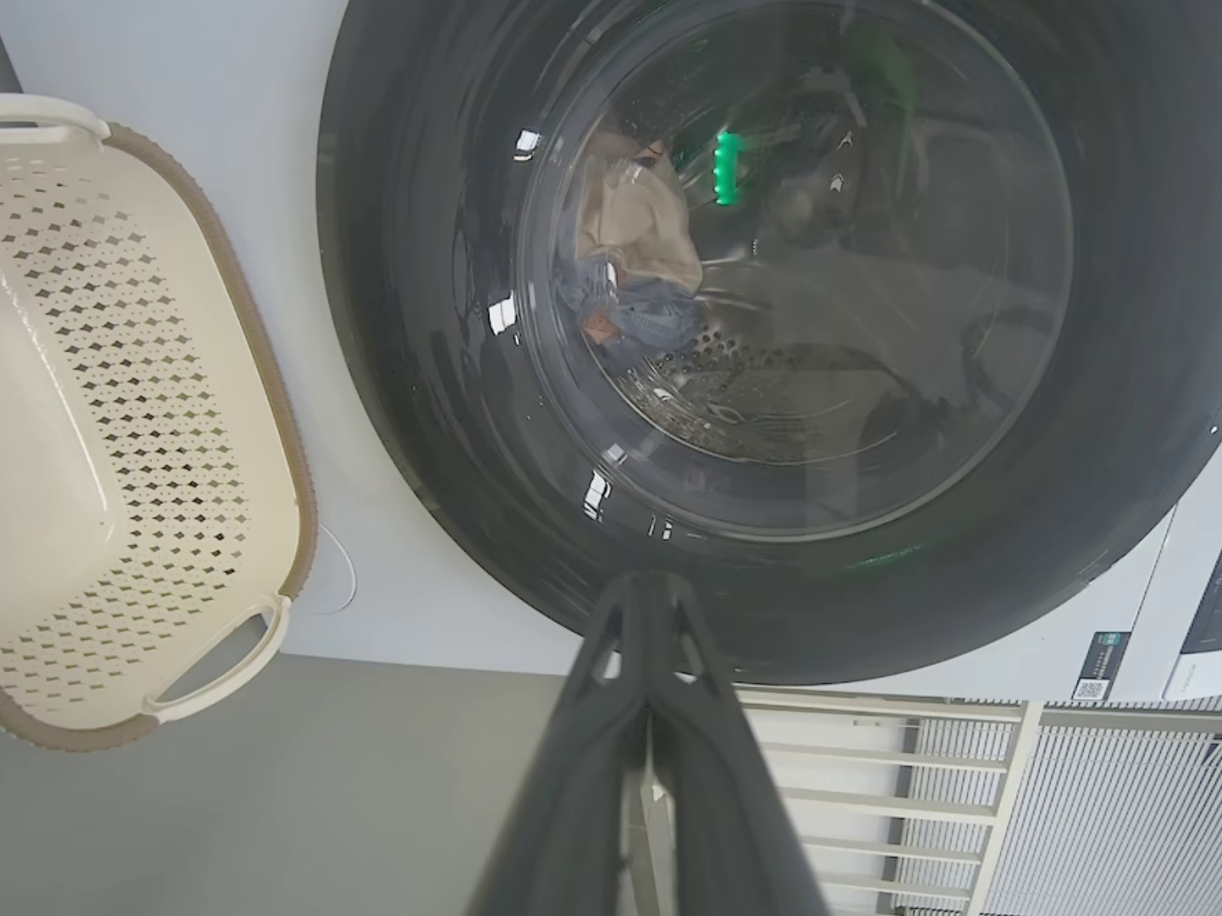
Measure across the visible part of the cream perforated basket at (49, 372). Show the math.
Actual size ≈ 29.0 cm
Opposite edges: (49, 98), (49, 748)
Size in the image = 748 - 98 = 650 px
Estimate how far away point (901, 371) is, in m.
0.368
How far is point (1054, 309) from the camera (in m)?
0.322
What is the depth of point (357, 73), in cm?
30.1
